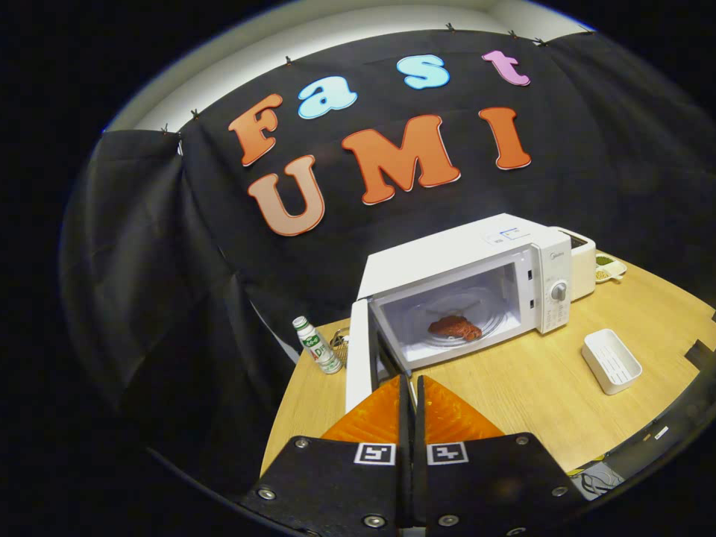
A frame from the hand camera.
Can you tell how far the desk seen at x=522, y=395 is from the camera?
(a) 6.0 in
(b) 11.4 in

b

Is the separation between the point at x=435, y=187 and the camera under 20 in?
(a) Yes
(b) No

b

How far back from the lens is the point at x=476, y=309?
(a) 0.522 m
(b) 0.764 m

a

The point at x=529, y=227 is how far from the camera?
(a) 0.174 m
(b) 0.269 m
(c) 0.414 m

c

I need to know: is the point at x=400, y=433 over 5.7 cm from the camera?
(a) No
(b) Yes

b

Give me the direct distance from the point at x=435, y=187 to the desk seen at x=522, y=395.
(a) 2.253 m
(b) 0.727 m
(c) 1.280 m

b

